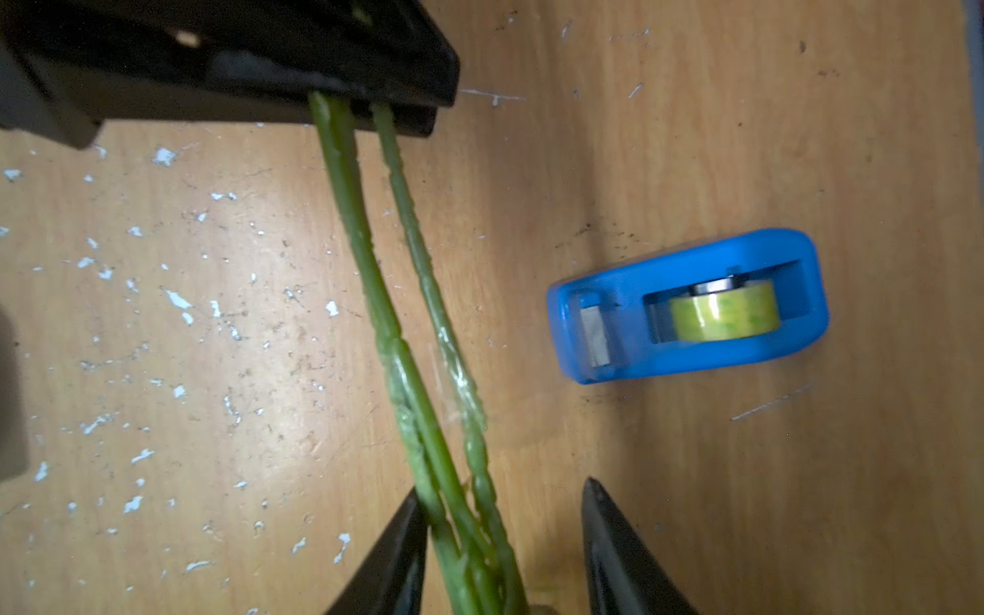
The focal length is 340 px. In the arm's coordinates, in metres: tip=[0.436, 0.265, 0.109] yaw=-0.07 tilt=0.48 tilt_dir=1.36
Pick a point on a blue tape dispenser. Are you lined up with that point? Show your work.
Blue tape dispenser: pixel (719, 304)
Spot straight below the gripper: (486, 404)
Gap right in the picture: about 0.096 m
Gap up in the picture: about 0.052 m
Picture right, in the arm's axes = (cos(yaw), sin(yaw)) = (cos(-0.07), sin(-0.07)) = (0.998, -0.070)
Picture up, in the arm's axes = (-sin(yaw), cos(yaw)) = (0.070, 0.998)
Move = gap right * picture right + gap up * picture up = 0.096 * (0.998, -0.070) + 0.052 * (0.070, 0.998) = (0.099, 0.045) m
Target = tip + move = (0.436, 0.265) + (0.099, 0.045) = (0.535, 0.310) m
Length of the move = sqrt(0.099^2 + 0.045^2) = 0.109 m
Lined up (within 0.02 m)? 0.109 >= 0.02, so no
